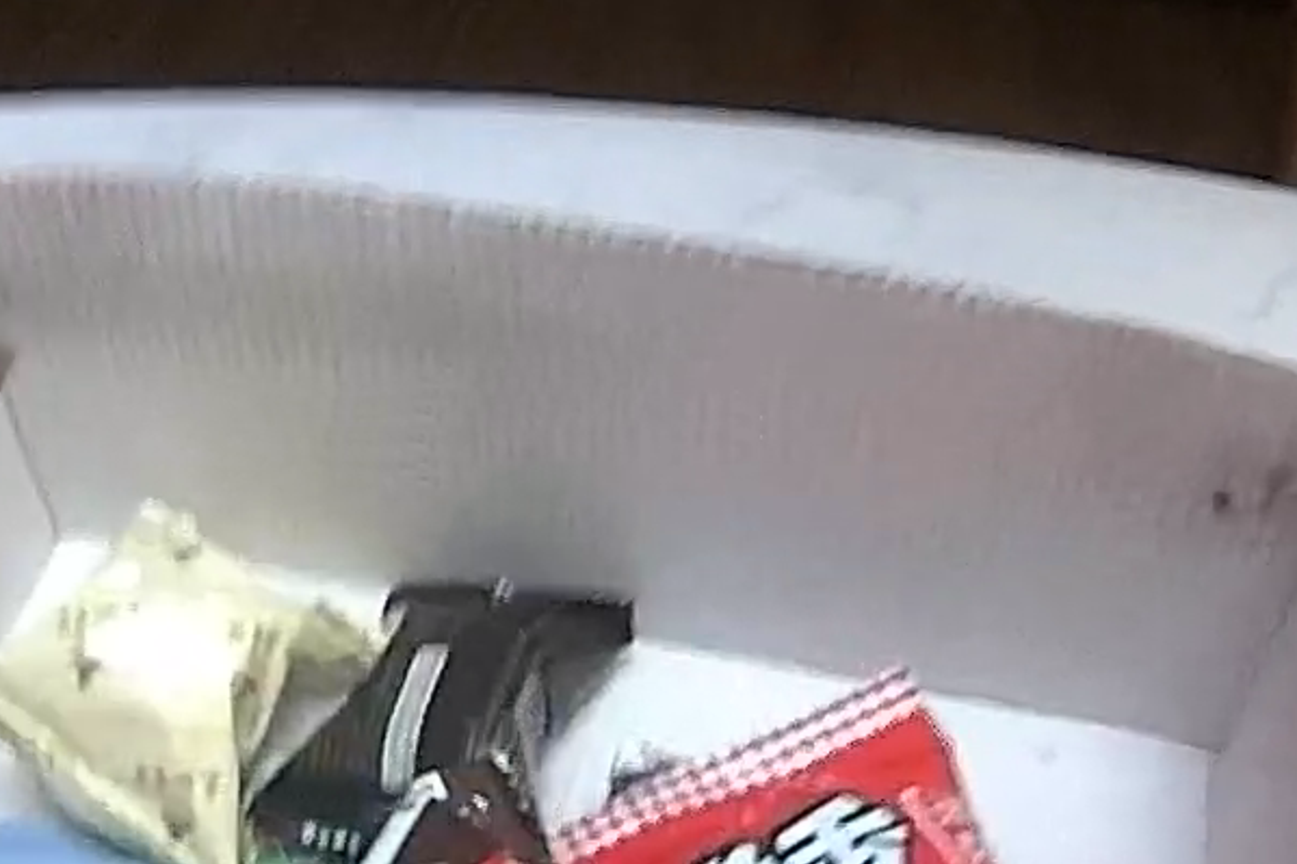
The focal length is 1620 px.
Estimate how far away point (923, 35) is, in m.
1.72
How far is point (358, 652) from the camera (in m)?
0.33
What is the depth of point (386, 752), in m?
0.30
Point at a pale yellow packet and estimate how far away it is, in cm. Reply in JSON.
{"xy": [139, 689], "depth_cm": 29.6}
